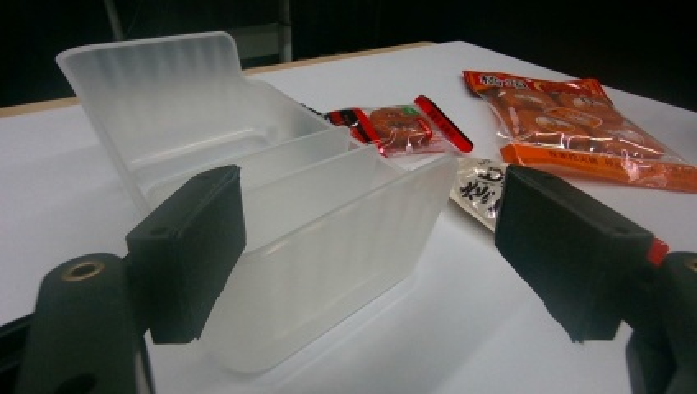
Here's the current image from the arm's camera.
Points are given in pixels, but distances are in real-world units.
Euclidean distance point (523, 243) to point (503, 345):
0.119 m
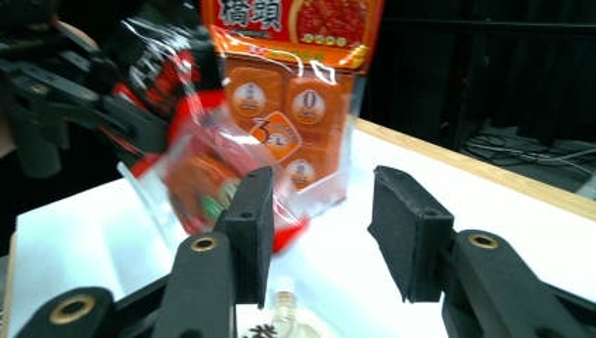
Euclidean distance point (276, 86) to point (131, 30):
0.182 m
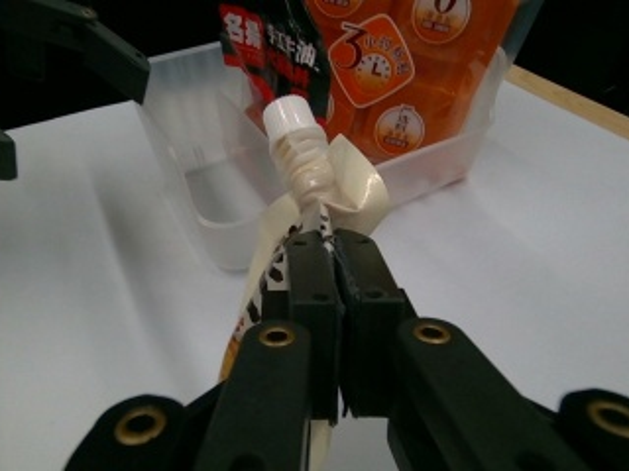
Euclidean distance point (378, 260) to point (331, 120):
0.241 m
